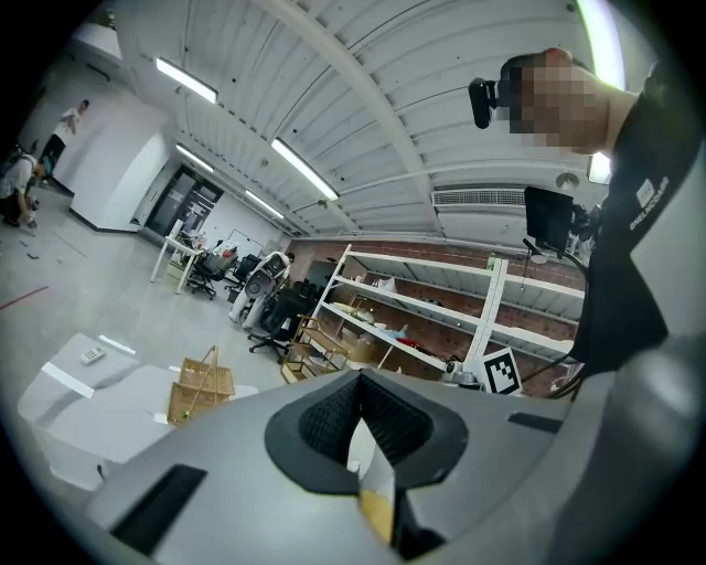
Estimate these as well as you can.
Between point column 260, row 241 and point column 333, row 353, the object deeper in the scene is point column 260, row 241.
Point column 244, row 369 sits 1.49 m from the camera.
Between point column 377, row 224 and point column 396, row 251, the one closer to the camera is point column 396, row 251.
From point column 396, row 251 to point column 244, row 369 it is 2.72 m.
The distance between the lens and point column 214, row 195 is 3.77 m.
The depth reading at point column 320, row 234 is 4.84 m.
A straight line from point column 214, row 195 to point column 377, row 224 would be 4.99 m long.
